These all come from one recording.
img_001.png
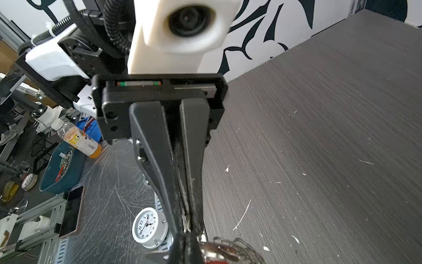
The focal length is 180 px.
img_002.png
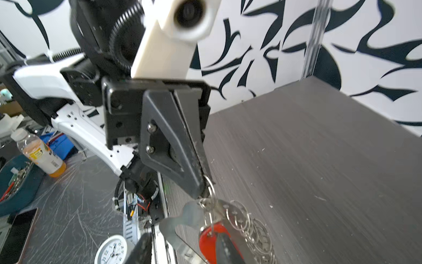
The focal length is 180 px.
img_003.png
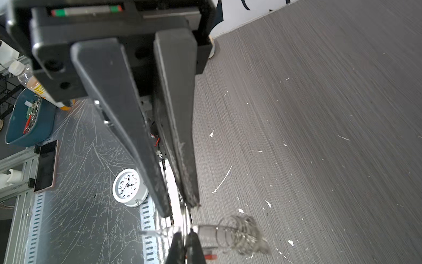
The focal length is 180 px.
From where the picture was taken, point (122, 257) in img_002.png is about 14 inches away.
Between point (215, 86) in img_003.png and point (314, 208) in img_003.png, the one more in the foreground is point (314, 208) in img_003.png.
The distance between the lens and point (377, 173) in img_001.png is 16 inches.
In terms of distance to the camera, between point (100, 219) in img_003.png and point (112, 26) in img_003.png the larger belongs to point (100, 219) in img_003.png.
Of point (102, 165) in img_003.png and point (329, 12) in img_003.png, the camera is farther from point (329, 12) in img_003.png.
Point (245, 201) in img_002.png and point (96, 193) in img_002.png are 19 inches apart.
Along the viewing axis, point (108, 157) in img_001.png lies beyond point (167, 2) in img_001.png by 24 inches.
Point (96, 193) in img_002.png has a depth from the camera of 22 inches.
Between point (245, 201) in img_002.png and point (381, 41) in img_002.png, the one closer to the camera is point (245, 201) in img_002.png.
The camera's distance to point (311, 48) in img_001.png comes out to 27 inches.
